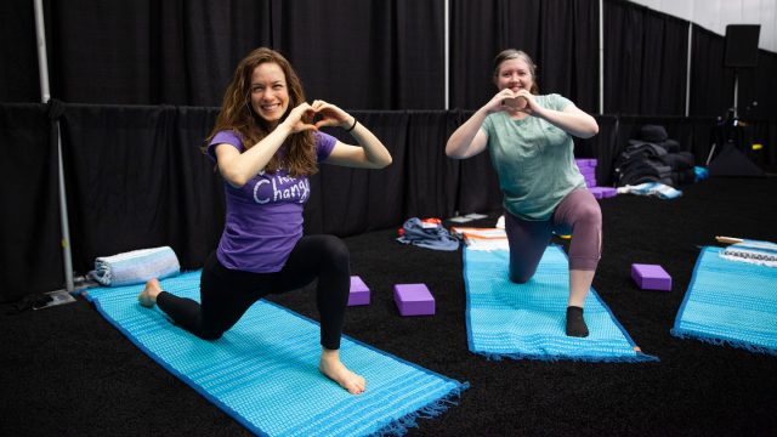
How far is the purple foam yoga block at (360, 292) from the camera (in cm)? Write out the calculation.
Edges: (356, 275), (356, 306)
Real span ≈ 13.6 cm
Apparent span = 306 − 275 = 31 px
Focal length ≈ 590 px
Distance from the camera = focal length × real span / apparent span = 590 × 13.6 / 31 = 258.8 cm
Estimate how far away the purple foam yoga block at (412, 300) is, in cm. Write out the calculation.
Edges: (394, 299), (435, 299)
Real span ≈ 17.1 cm
Apparent span = 435 − 394 = 41 px
Distance from the camera = focal length × real span / apparent span = 590 × 17.1 / 41 = 246.1 cm
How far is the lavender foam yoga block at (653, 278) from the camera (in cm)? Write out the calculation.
Edges: (631, 275), (672, 278)
Real span ≈ 19.5 cm
Apparent span = √((672 − 631)² + (278 − 275)²) = 41 px
Distance from the camera = focal length × real span / apparent span = 590 × 19.5 / 41 = 280.6 cm
